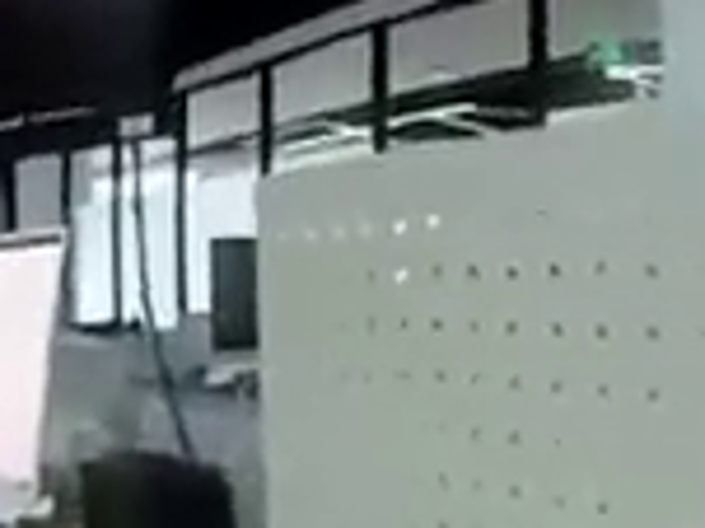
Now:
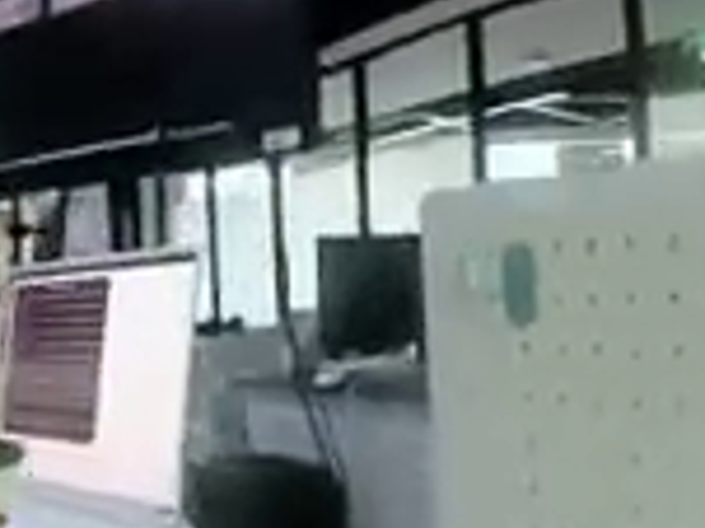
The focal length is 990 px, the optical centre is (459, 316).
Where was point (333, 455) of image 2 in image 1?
[221, 454]
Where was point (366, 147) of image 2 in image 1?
[270, 153]
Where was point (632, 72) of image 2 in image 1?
[534, 86]
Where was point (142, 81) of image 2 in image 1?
[16, 71]
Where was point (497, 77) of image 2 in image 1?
[401, 86]
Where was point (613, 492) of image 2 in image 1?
[420, 464]
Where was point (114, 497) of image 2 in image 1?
out of view
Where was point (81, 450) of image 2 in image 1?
out of view
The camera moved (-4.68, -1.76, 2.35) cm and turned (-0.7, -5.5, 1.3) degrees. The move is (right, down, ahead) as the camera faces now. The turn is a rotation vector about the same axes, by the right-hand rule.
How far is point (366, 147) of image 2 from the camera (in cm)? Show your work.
Same point in image 1: (270, 153)
Lens distortion: small
Without the rotation = (270, 153) rotated by (0.7, 5.5, -1.3) degrees = (363, 146)
Shift in x = 363 - 366 = -3 px, too small to triangulate
Depth by eye ≈ 541.3 cm
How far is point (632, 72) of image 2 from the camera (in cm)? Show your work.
Same point in image 1: (534, 86)
Lens distortion: too large to triangulate
Depth by eye ≈ 424.4 cm
